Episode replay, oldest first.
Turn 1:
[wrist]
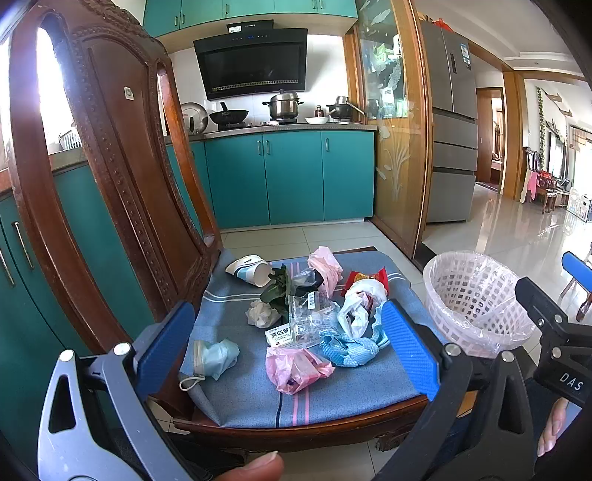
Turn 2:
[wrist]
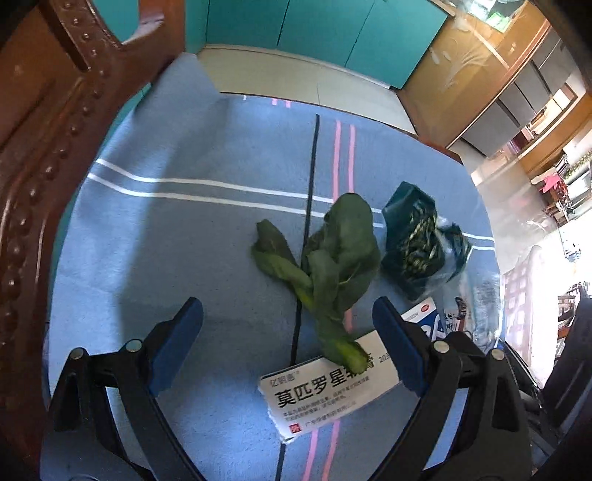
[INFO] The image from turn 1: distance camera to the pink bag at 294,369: 24 cm
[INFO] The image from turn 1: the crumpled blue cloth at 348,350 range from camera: 28 cm
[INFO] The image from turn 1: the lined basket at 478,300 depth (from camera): 42 cm
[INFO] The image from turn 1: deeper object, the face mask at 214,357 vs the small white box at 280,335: The small white box
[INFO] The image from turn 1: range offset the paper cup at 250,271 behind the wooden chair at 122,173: 25 cm
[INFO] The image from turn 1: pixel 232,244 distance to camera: 159 cm
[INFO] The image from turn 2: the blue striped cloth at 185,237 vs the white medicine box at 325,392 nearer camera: The white medicine box
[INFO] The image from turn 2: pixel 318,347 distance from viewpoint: 13 cm
